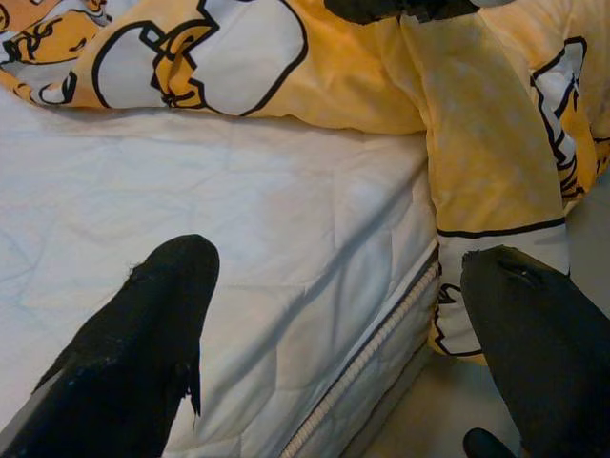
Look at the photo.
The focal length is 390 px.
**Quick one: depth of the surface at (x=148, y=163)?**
The depth is 36 cm.

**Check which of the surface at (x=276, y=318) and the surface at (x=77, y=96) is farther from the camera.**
The surface at (x=77, y=96), I'd say.

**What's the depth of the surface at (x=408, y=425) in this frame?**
Approximately 81 cm.

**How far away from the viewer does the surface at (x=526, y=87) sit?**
The depth is 33 cm.

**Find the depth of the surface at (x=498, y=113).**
I'd say 29 cm.

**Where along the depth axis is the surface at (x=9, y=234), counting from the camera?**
The depth is 33 cm.

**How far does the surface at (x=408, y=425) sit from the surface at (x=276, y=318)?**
About 67 cm.

